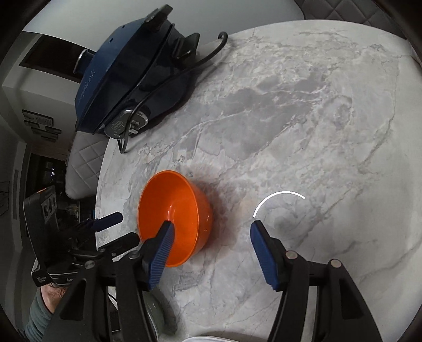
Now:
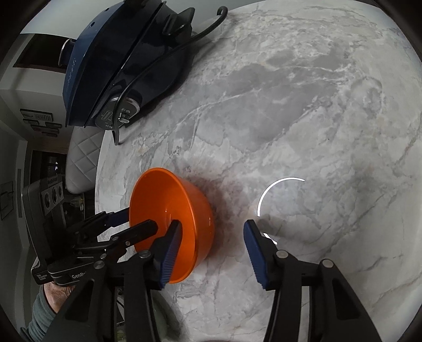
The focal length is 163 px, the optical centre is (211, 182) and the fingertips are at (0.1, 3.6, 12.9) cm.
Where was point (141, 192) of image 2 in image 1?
[150, 193]
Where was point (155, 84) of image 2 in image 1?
[163, 101]
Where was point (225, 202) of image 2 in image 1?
[221, 200]
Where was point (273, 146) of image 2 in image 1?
[259, 155]
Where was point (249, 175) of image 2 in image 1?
[240, 178]
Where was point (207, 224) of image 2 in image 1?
[206, 219]
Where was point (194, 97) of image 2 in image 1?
[197, 114]
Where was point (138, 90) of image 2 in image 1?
[148, 105]
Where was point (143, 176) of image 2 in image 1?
[153, 178]
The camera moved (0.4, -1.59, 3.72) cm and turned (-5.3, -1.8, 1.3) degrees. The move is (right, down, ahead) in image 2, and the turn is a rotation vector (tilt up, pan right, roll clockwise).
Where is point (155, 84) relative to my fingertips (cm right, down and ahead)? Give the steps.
Same point in image 1: (163, 101)
Lens distortion: too large to triangulate
Depth ≈ 18.9 cm
Right of the camera ≈ -7.9 cm
Down from the camera ≈ -13.9 cm
From the fingertips = (right, down, depth) - fingertips = (-7.9, -13.9, 18.9) - (0.1, 3.6, 12.9) = (-8.0, -17.5, 6.0) cm
If I closed now, would that point be between the fingertips? no
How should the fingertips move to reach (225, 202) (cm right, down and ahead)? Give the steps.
Same point in image 1: (221, 200)
Lens distortion: small
Without the rotation = (221, 200) rotated by (5.3, 1.8, -1.3) degrees = (226, 185)
Shift in y = 185 - 202 = -17 px
Pixels from centre = 185 - 182 = 3 px
Depth = (focal length · move down - pixels from centre · move ahead) / shift = (163 · (-1.59) - 3 · 3.72) / (-17) = (-259.17 - 11.16) / (-17) = -270.33 / (-17) = 15.9 cm
Right of the camera = (x - centre x) · depth / focal length = (225 - 211) · 15.9 / 163 = 1.4 cm
Down from the camera = (y - centre y) · depth / focal length = (202 - 182) · 15.9 / 163 = 2.0 cm
From the fingertips = (right, down, depth) - fingertips = (1.4, 2.0, 15.9) - (0.1, 3.6, 12.9) = (1.3, -1.6, 3.0) cm
If I closed now, would that point be between the fingertips? no
